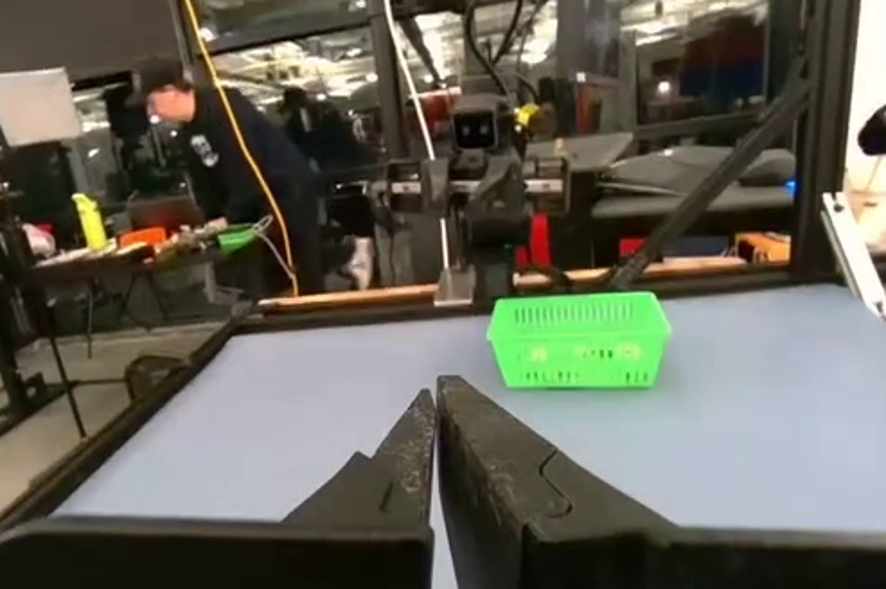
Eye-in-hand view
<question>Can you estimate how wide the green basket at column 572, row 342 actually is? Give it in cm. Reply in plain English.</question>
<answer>Something like 14.5 cm.</answer>
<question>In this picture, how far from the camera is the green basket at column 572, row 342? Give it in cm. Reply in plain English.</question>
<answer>50.4 cm.</answer>
